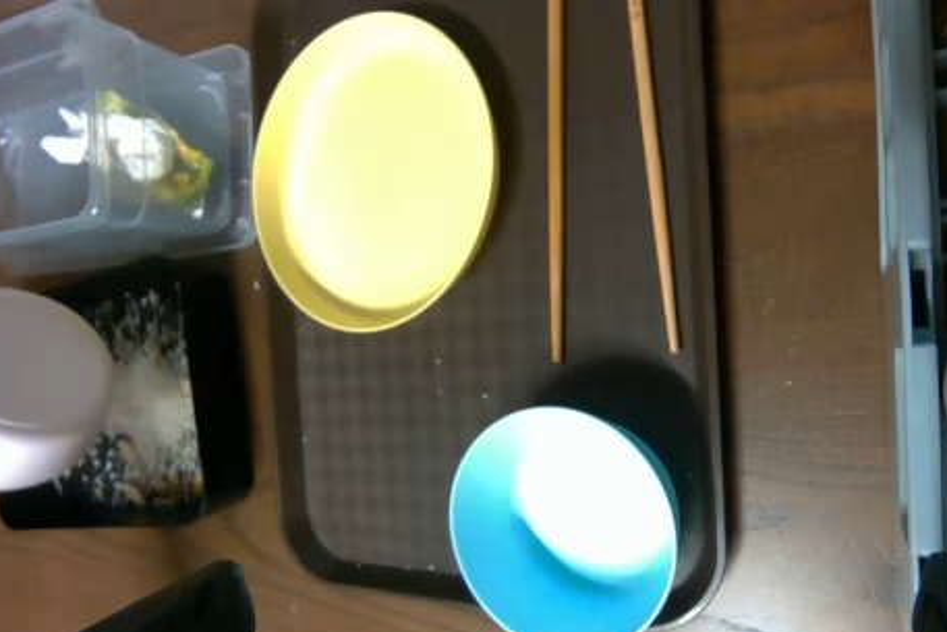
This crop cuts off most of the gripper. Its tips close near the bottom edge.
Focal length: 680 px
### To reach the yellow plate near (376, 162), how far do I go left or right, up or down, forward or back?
Left: 4.7 in / up: 0.7 in / forward: 13.8 in.

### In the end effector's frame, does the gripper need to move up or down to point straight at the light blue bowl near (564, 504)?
Down.

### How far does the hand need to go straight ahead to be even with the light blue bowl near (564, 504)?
9.0 in.

